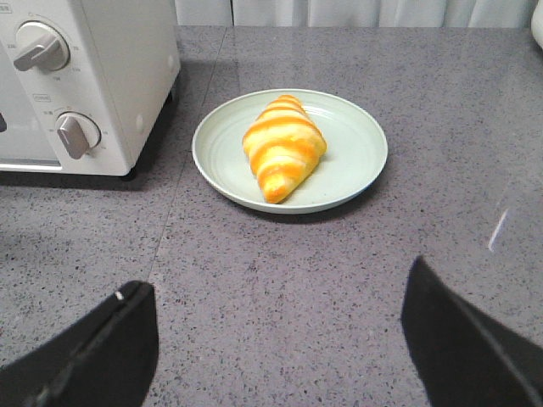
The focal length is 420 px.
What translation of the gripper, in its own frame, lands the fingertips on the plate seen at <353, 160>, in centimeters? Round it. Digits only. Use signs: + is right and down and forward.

8, 5, 32

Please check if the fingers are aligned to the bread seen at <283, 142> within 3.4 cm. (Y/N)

Y.

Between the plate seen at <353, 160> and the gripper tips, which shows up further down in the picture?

The gripper tips.

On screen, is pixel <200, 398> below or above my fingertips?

Below.

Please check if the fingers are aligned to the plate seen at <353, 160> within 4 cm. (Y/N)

N.

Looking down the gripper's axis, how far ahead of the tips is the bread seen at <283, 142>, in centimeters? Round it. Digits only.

29

